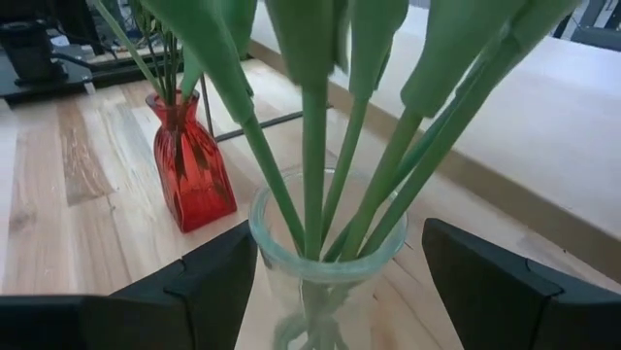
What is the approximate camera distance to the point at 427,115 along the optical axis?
0.067 meters

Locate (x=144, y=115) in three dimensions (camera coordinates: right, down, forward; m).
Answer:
(-0.232, -0.086, 0.437)

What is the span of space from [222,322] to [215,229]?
20.8cm

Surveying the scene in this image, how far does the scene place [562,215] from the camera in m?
0.089

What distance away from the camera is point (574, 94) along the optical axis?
15.1 cm

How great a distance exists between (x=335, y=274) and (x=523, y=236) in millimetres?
269

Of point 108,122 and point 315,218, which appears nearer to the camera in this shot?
point 315,218

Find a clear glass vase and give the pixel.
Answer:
(325,255)

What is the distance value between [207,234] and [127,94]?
0.341 metres

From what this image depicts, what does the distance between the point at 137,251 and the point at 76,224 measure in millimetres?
72

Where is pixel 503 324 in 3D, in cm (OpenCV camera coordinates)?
(4.2, 3.2, 6.9)

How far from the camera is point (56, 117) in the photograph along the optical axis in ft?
1.396

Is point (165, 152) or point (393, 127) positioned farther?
point (165, 152)

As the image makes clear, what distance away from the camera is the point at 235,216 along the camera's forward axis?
287 millimetres

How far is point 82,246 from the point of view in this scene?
0.257 metres

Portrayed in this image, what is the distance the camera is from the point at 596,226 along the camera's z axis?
0.272ft

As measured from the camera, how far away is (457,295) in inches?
3.38

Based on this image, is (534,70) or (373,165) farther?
(373,165)
